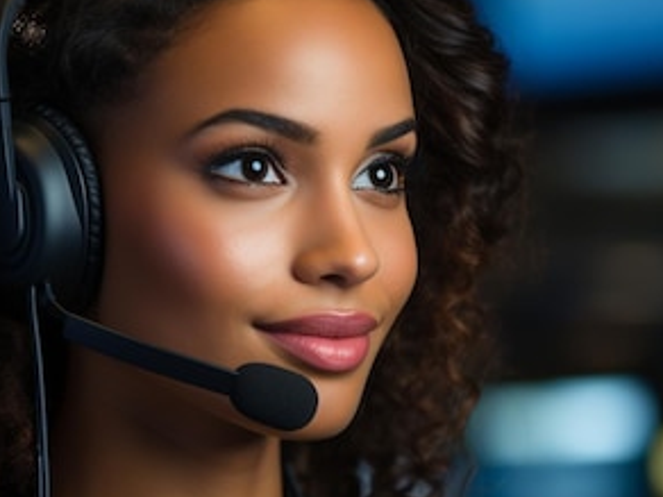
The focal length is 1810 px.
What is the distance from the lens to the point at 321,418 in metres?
1.21

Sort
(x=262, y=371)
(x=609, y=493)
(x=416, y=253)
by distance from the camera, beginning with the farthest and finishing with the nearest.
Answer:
(x=609, y=493)
(x=416, y=253)
(x=262, y=371)

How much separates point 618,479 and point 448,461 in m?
2.16

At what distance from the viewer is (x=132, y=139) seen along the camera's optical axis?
4.02 feet

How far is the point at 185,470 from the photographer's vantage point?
1.27 meters

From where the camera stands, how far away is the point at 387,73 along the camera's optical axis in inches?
49.8

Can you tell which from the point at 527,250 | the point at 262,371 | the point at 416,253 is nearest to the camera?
the point at 262,371

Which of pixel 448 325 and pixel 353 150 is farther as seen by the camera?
pixel 448 325

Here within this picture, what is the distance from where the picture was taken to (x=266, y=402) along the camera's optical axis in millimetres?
1130

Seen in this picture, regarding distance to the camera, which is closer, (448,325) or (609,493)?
(448,325)

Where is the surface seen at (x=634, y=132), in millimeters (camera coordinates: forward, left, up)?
(3607, -603, 230)

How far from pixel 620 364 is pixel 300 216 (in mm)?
2596

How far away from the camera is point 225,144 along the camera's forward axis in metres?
1.20

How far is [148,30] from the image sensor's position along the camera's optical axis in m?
1.24

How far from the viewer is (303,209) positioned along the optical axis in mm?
1205

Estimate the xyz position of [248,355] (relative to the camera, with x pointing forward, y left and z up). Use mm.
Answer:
(1179, 54, -70)

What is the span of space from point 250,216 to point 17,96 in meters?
0.22

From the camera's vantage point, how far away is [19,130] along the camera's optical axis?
1190mm

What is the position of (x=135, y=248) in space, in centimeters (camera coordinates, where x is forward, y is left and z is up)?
(120, 13, 0)

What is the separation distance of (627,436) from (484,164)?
2.29 m

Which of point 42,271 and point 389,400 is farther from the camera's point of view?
point 389,400

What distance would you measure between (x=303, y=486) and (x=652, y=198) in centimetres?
229

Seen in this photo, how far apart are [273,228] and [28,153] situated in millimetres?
167
